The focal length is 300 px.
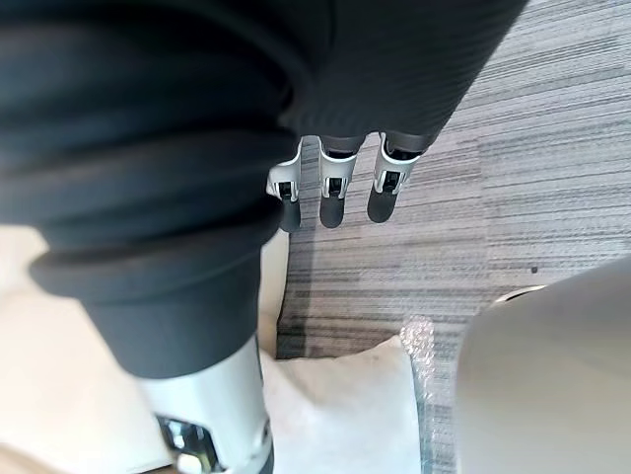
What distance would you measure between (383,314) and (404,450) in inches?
8.71

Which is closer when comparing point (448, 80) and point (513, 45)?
point (448, 80)

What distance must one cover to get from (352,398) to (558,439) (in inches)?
10.59

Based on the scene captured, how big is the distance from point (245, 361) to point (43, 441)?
391mm

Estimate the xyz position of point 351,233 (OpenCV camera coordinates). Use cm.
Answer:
(9.6, -3.8, 65.7)

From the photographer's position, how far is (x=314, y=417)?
0.345 metres

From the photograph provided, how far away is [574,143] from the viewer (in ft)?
1.713

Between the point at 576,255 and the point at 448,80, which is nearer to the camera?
the point at 448,80

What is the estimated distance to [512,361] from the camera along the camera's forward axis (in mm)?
186

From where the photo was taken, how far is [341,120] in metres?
0.081

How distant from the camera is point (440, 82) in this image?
7.6cm

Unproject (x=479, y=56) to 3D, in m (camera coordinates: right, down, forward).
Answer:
(0.041, -0.046, 0.071)

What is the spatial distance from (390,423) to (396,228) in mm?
353

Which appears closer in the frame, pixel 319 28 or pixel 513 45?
pixel 319 28

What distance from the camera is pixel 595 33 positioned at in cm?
55.4

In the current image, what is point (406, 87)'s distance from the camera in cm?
7.5

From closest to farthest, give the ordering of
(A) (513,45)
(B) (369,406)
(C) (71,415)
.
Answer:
(C) (71,415) → (B) (369,406) → (A) (513,45)

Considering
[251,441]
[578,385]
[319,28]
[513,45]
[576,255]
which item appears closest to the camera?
[319,28]

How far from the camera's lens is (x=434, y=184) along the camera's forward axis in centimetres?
61.0

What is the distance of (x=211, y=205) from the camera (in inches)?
2.12

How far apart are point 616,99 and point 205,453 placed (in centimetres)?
78.2

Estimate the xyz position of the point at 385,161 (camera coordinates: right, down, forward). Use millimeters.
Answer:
(37, -43, 143)

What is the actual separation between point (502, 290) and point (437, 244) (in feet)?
0.432
